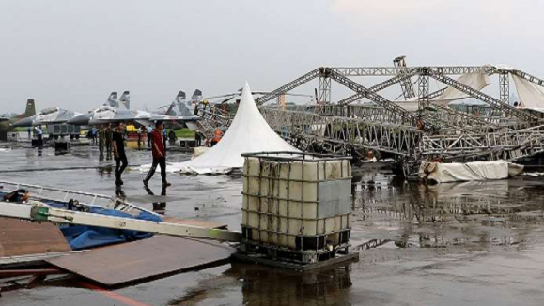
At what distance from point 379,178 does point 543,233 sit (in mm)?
10719

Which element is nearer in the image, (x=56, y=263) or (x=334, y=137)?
(x=56, y=263)

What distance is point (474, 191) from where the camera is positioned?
1753 cm

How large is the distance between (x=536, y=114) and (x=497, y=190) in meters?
14.9

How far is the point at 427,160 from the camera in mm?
21439

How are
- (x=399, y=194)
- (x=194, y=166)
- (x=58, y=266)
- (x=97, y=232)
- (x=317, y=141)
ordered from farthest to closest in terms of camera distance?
(x=317, y=141) → (x=194, y=166) → (x=399, y=194) → (x=97, y=232) → (x=58, y=266)

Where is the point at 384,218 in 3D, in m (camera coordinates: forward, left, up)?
(12.50, -2.41, -1.40)

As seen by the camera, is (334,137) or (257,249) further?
(334,137)

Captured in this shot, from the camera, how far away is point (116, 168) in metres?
18.7

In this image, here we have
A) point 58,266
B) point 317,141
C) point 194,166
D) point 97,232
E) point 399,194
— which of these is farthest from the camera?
point 317,141

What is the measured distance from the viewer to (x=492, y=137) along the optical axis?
2264 centimetres

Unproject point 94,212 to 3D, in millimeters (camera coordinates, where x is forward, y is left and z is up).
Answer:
(9216, 2822, -948)

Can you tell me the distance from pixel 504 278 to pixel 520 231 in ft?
12.4

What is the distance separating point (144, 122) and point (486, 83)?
128 ft

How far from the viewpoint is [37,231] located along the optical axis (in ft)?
28.0

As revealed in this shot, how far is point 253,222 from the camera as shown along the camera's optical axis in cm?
834

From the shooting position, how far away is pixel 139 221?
786 cm

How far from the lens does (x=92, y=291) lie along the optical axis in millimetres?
6715

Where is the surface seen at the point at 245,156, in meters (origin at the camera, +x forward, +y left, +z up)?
(8.47, 0.38, -0.05)

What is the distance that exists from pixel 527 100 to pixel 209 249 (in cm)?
2697

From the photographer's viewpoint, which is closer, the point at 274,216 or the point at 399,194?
the point at 274,216

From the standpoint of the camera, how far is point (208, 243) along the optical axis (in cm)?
918

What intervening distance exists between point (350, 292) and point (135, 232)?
151 inches
